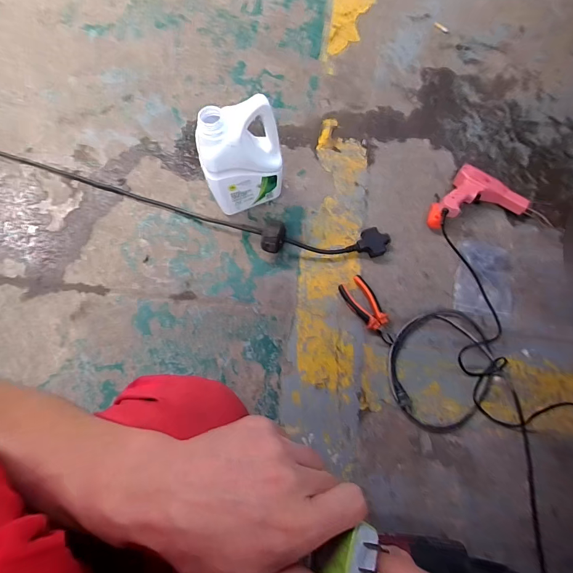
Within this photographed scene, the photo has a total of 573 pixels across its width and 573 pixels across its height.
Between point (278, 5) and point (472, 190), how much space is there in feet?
2.680

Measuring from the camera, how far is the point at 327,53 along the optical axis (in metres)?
0.978

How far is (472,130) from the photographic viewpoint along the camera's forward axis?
905 millimetres

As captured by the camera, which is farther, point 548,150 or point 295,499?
point 548,150

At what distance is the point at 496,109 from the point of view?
0.911m

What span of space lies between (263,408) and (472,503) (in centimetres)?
40.5

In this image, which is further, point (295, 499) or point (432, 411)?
point (432, 411)

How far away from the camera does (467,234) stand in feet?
2.652

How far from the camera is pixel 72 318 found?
28.93 inches

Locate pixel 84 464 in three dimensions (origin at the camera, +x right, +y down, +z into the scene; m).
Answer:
(-0.131, 0.115, 0.225)

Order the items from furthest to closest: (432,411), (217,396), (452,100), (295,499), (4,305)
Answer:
(452,100)
(4,305)
(432,411)
(217,396)
(295,499)

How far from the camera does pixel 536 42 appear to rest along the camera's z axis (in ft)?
3.272

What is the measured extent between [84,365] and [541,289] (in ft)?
3.152

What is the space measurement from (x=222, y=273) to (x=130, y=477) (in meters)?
0.571

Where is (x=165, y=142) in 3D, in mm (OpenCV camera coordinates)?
(-305, -362, 879)

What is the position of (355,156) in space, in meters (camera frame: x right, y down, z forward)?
(0.172, -0.326, 0.873)

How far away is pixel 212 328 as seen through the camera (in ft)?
2.374

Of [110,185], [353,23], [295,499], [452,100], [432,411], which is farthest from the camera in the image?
[353,23]

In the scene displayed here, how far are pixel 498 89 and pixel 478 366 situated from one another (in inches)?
30.25

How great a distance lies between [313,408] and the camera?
66.6 cm

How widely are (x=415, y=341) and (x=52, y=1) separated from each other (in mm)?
1409

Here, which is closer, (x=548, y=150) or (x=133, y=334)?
(x=133, y=334)

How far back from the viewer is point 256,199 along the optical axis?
2.574 feet
